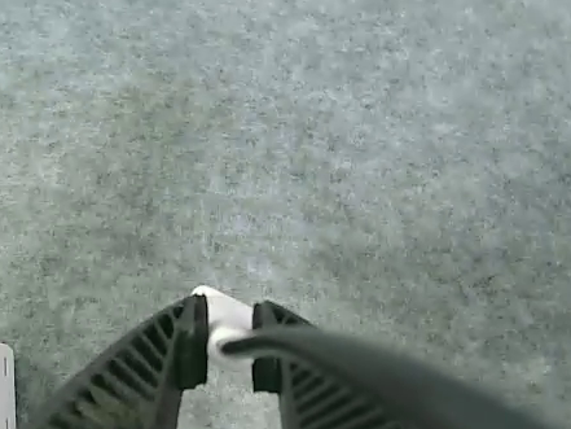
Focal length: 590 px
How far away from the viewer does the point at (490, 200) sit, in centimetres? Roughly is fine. about 24 centimetres
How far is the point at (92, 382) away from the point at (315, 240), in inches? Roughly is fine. about 6 inches
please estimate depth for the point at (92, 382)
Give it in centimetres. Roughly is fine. about 10 centimetres
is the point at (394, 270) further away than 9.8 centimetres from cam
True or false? true
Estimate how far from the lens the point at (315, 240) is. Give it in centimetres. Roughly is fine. about 24 centimetres
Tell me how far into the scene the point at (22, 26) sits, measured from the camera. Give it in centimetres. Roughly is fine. about 29 centimetres
